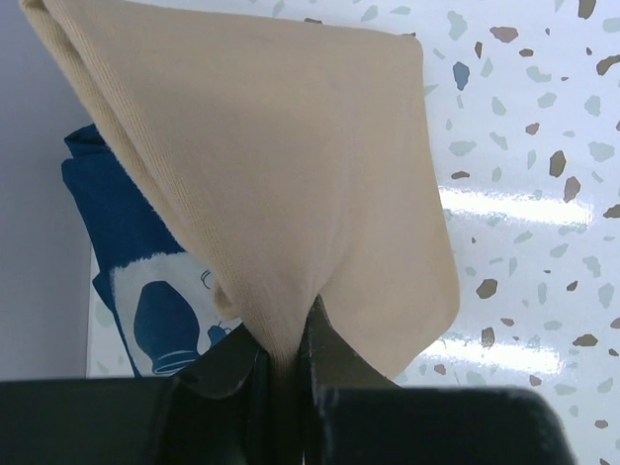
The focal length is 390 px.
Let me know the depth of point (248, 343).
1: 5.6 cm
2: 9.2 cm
2
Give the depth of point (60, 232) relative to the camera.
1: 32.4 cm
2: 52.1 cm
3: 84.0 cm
1
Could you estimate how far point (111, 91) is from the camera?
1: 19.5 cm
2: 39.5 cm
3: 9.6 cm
3
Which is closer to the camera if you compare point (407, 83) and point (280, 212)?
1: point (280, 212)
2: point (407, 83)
1
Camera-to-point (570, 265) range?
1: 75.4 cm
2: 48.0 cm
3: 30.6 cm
3
